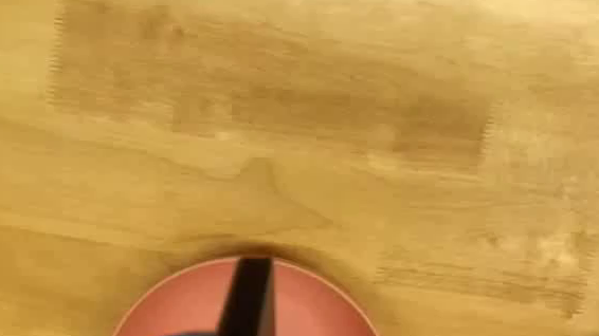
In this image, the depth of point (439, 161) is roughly 19.1 inches.
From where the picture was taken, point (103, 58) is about 19.2 inches away.
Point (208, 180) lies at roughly 19.5 inches from the camera.
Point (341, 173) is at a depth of 19.2 inches.
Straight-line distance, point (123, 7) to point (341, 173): 6.6 inches.
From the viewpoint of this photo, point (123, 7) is 19.0 inches away.
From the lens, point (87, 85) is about 19.3 inches away.
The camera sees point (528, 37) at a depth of 18.5 inches.
